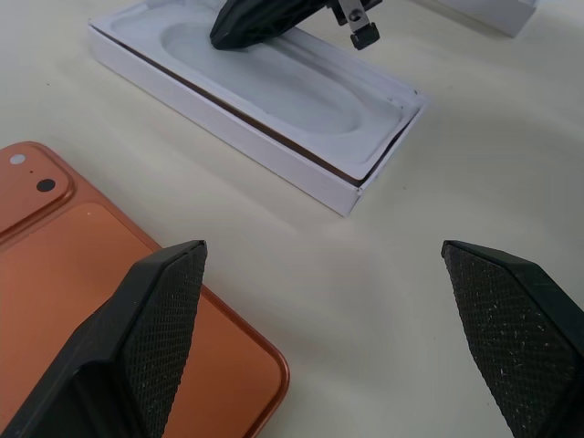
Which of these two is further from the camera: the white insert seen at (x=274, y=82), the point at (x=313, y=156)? The white insert seen at (x=274, y=82).
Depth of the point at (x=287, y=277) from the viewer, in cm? 15.5 cm.
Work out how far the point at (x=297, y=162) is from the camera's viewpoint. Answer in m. 0.174 m.
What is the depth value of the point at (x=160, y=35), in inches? 8.2 in.
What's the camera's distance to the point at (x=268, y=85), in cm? 21.8 cm.
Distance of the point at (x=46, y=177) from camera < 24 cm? Yes.
